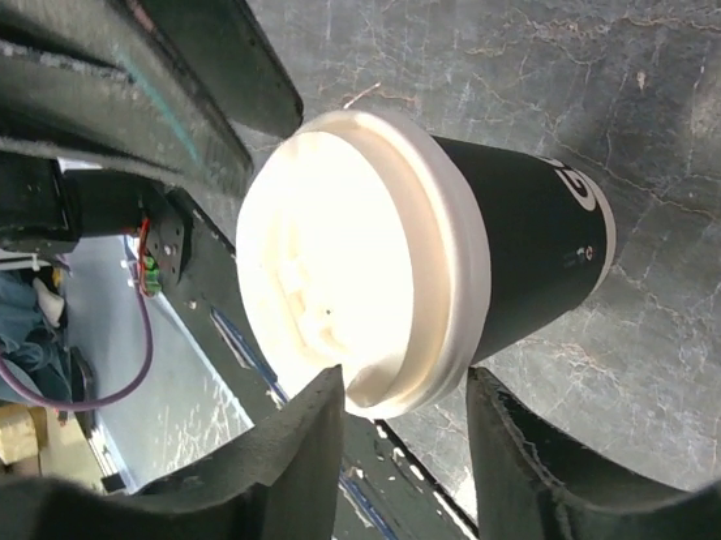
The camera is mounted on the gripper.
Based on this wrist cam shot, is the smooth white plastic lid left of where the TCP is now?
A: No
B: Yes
B
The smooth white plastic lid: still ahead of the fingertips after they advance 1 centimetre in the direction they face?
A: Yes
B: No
A
